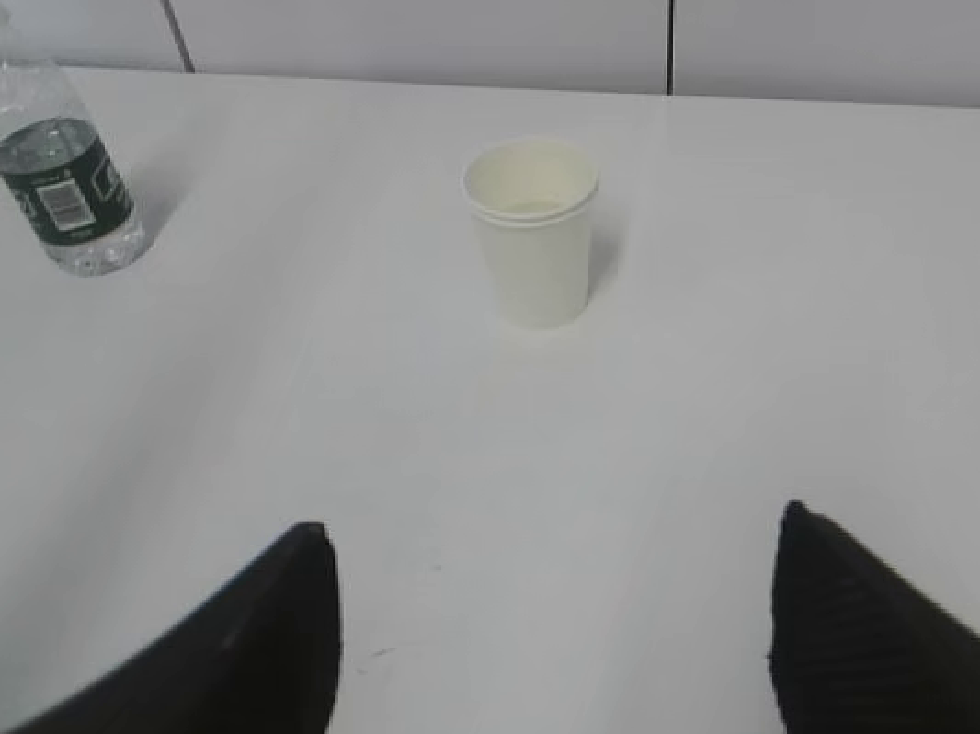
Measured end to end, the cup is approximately 0.10 m.
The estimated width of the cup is 0.06 m.
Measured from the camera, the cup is 0.46 m away.
